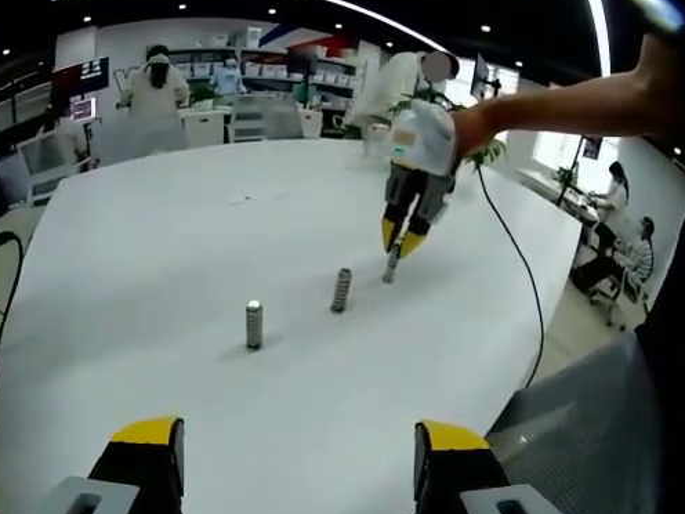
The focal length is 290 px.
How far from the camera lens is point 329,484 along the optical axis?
0.176 m

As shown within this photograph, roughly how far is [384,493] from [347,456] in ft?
0.153

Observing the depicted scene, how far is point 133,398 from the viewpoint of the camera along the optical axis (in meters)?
0.193

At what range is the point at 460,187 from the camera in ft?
3.449

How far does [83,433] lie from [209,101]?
3.819 metres

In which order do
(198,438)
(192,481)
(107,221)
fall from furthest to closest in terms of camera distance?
(107,221) > (198,438) > (192,481)

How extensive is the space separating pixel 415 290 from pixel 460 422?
207 mm

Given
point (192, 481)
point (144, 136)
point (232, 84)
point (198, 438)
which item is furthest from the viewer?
point (232, 84)

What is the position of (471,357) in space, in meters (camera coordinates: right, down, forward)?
(0.163, 0.118, 0.323)

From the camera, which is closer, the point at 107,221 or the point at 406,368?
the point at 406,368

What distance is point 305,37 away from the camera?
478.0cm

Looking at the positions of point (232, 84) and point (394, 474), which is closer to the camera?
point (394, 474)

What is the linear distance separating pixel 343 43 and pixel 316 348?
669.3 centimetres

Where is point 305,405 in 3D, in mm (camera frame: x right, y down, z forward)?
(-30, 132, 235)

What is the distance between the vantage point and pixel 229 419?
207mm

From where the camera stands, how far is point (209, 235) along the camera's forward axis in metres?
0.448

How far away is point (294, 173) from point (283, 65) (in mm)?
5506

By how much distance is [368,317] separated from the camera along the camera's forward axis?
1.152 ft

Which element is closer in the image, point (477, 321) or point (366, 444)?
point (366, 444)

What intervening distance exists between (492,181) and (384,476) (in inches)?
60.88

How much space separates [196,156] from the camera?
880 mm

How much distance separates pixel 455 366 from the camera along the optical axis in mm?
305

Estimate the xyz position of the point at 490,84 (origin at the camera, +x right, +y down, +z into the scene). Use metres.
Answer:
(1.230, -1.405, 1.844)
